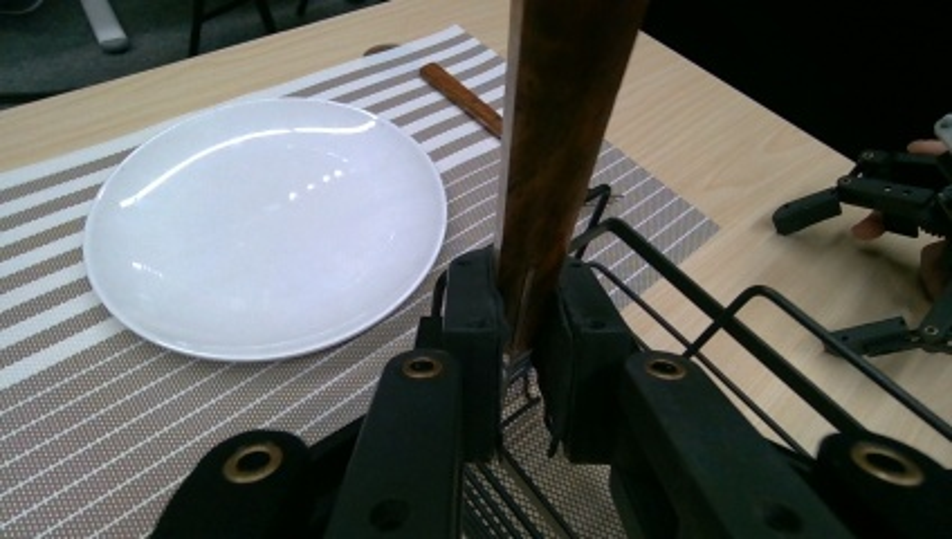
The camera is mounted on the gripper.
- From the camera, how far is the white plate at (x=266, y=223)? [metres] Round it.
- Approximately 0.30 metres.
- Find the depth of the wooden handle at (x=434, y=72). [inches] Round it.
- Close to 16 inches.
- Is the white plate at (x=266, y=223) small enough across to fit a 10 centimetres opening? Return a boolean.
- false
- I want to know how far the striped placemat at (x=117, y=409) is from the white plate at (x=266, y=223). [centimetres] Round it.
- 12 centimetres or so.
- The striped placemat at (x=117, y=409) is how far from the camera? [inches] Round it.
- Around 9 inches.
